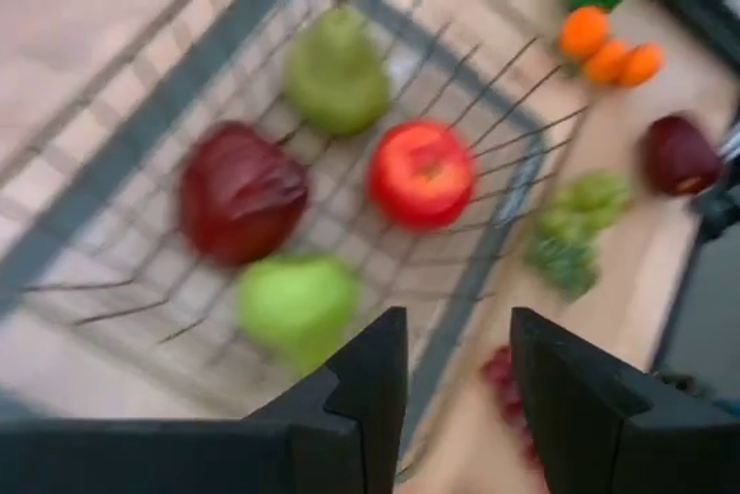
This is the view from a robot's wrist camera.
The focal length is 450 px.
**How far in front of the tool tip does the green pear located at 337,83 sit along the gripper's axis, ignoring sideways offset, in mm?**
218 millimetres

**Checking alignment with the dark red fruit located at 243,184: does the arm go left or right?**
left

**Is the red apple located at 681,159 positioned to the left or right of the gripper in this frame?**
right

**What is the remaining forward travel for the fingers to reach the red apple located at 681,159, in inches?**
12.9 inches

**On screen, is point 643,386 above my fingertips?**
no

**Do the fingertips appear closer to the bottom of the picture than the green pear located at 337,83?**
yes

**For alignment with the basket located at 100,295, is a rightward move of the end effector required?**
no

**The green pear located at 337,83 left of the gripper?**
yes

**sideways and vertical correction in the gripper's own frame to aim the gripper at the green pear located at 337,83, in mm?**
left by 63 millimetres, then up by 60 millimetres

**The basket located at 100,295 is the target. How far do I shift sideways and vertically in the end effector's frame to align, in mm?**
left by 213 millimetres, then down by 67 millimetres

